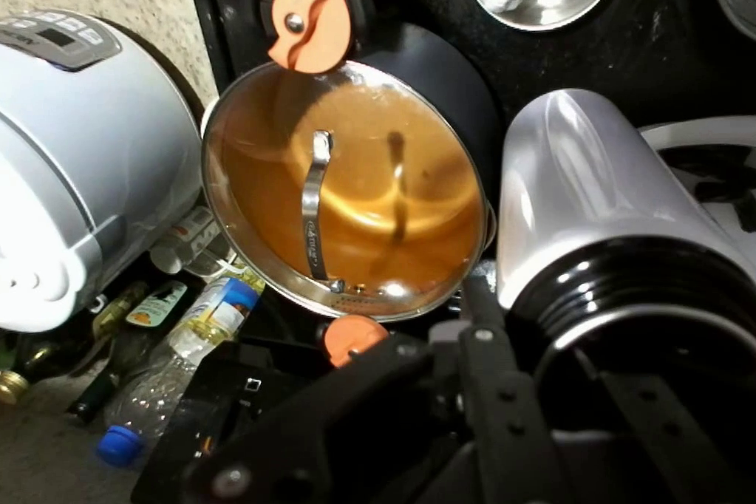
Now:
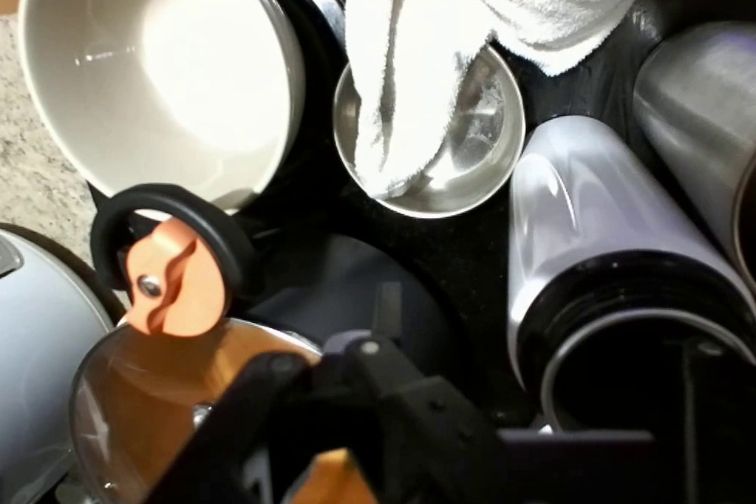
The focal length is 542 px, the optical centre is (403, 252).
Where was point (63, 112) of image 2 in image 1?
out of view
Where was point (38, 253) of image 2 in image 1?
[132, 42]
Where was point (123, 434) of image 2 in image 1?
[232, 180]
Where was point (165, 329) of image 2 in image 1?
[297, 67]
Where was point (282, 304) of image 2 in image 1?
[381, 60]
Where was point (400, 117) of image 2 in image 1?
out of view
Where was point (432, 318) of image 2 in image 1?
[485, 100]
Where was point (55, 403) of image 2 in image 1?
[155, 173]
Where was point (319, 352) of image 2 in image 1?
[413, 92]
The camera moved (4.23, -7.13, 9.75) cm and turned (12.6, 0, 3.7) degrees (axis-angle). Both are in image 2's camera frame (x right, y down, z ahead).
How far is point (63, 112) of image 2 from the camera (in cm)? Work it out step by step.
Match in image 1: out of view, so can't triangulate
Depth ≈ 30.9 cm
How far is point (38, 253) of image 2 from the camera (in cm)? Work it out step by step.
Match in image 1: (132, 42)
Lens distortion: small
Corrected for the turn = (132, 42) rotated by (-12.6, 0, -3.7) degrees = (138, 187)
Disparity in x = 138 − 38 = 100 px
Pixels from centre = 138 − 403 = -265 px
Depth = (focal length × move right − pixels from centre × move ahead) / disparity = (542 × 4.23 − (-265) × 9.75) / 100 = (2292.66 − (-2583.75)) / 100 = 4876.41 / 100 = 48.8 cm
